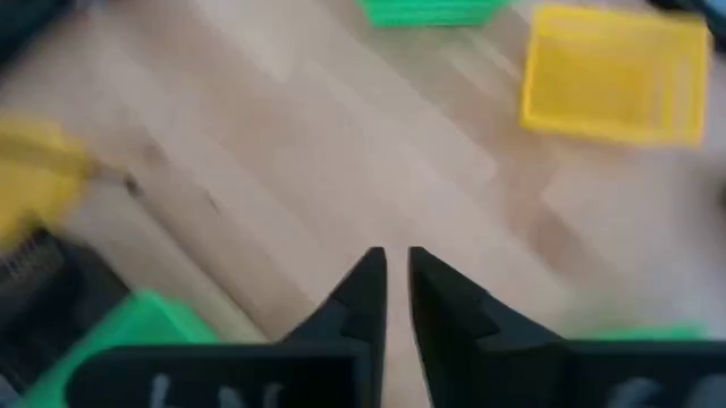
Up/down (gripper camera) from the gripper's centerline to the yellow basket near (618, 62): up
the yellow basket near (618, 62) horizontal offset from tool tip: right by 25 cm
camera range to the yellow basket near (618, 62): 37 cm
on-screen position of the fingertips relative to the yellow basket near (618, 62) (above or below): below
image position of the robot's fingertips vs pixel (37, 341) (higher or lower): higher
